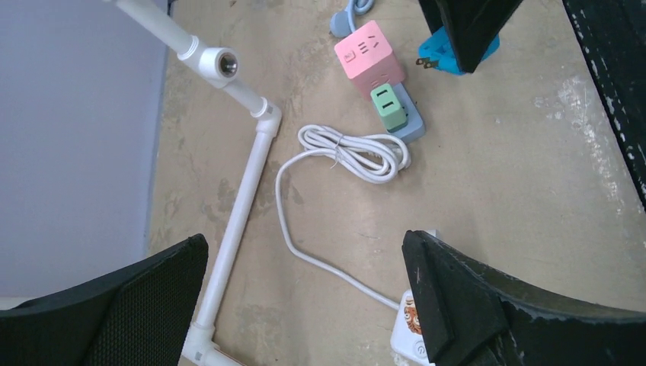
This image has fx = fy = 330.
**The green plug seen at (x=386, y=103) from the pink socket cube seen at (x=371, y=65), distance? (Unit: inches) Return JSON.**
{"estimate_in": 1.9}

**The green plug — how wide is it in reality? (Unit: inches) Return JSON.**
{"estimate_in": 1.1}

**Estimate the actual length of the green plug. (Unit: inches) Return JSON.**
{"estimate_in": 2.2}

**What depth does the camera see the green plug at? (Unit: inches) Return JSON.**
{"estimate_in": 14.4}

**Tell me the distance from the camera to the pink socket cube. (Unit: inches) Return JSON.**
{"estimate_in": 14.7}

